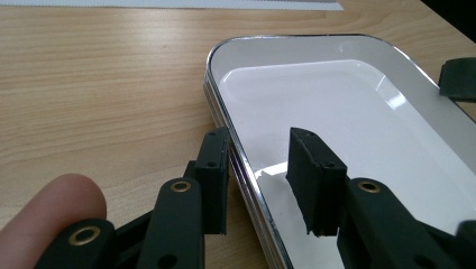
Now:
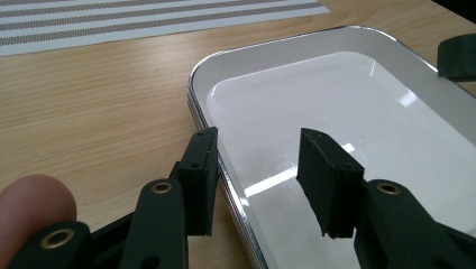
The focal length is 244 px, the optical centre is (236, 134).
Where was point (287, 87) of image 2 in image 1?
[305, 84]
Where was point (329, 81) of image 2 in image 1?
[346, 82]
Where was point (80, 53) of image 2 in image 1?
[76, 15]
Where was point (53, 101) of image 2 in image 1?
[44, 67]
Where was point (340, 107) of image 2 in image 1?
[356, 110]
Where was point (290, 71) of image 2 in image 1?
[308, 66]
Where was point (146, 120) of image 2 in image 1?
[153, 101]
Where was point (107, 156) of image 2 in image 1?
[108, 138]
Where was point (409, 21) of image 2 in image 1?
[416, 31]
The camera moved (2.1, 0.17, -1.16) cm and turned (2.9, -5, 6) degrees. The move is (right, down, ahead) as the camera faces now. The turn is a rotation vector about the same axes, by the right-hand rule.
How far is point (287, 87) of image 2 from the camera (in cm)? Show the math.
Same point in image 1: (305, 84)
Lens distortion: small
With the camera's turn undone = (305, 84) rotated by (-2.9, 5, -6) degrees = (323, 87)
Disparity in x = 323 - 287 = 36 px
Pixels from centre = 323 - 236 = 87 px
Depth = (focal length * move right - pixels from centre * move ahead) / disparity = (244 * 2.1 - 87 * (-1.16)) / 36 = (512.4 - (-100.92)) / 36 = 613.32 / 36 = 17.0 cm
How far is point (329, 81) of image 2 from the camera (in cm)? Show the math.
Same point in image 1: (346, 82)
Lens distortion: small
With the camera's turn undone = (346, 82) rotated by (-2.9, 5, -6) degrees = (366, 80)
Disparity in x = 366 - 329 = 37 px
Pixels from centre = 366 - 236 = 130 px
Depth = (focal length * move right - pixels from centre * move ahead) / disparity = (244 * 2.1 - 130 * (-1.16)) / 37 = (512.4 - (-150.8)) / 37 = 663.2 / 37 = 17.9 cm
